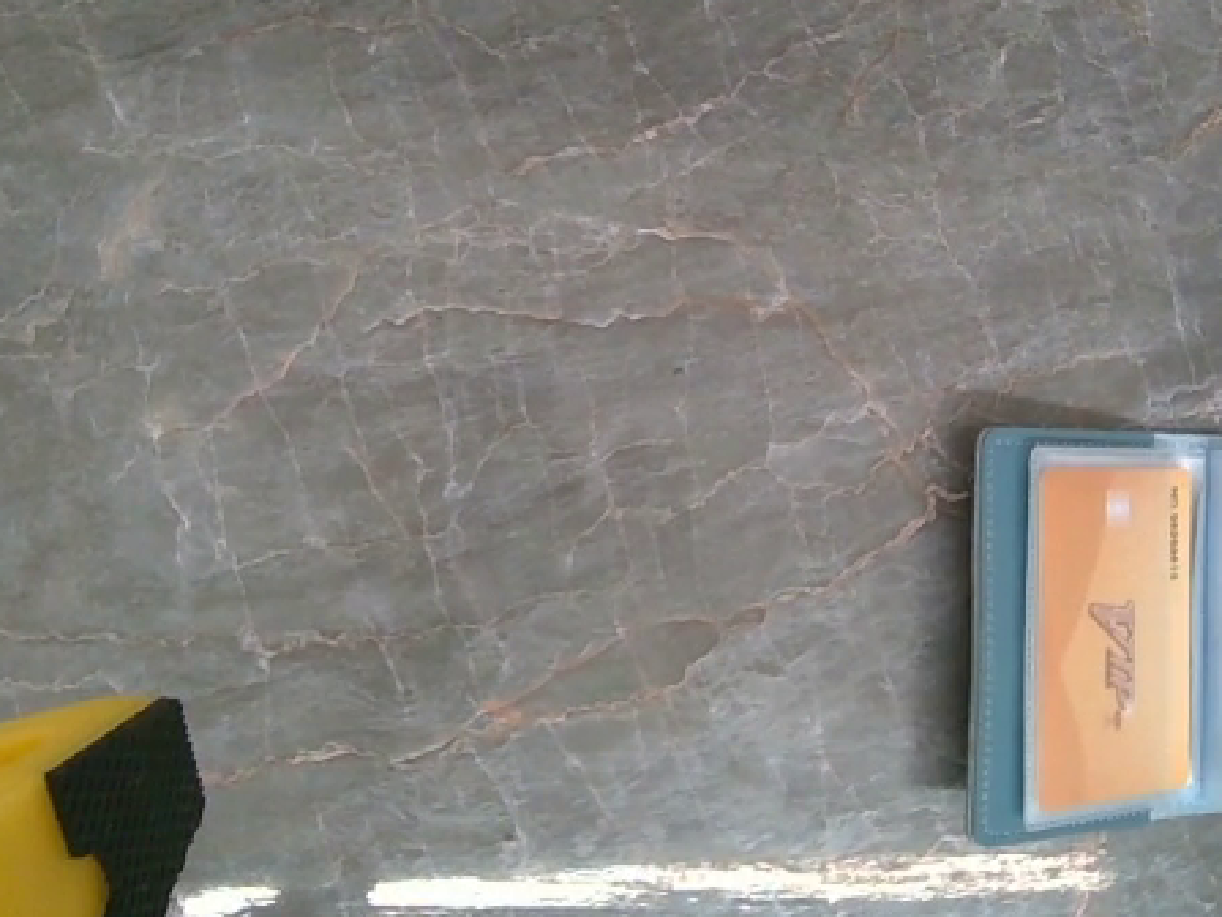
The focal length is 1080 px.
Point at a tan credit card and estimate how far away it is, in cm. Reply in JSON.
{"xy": [1114, 522], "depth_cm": 28.0}
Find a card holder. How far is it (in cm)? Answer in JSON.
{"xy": [1144, 637], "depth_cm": 28.3}
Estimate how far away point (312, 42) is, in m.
0.259
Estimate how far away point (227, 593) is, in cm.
25.1
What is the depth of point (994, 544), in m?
0.270
